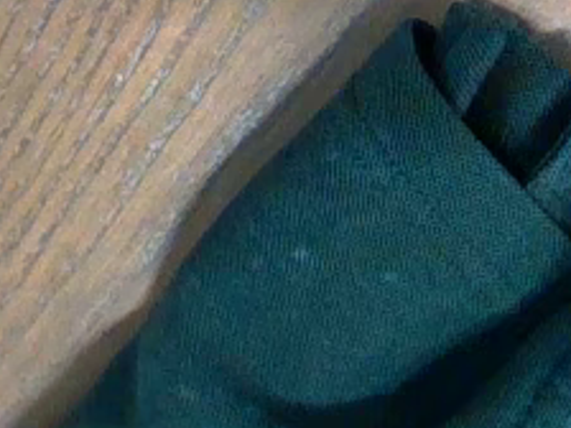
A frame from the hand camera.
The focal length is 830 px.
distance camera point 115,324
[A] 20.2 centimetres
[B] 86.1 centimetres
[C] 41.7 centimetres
[A]
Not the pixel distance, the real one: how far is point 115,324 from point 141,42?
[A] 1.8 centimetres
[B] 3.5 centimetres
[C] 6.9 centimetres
[C]
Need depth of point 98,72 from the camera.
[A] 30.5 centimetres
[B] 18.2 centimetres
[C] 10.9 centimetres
[B]
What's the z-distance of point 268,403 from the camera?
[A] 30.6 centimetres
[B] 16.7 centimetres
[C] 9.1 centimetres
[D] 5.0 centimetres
[B]
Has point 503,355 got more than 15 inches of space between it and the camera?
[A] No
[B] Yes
[A]
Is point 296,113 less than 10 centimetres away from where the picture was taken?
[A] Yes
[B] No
[B]
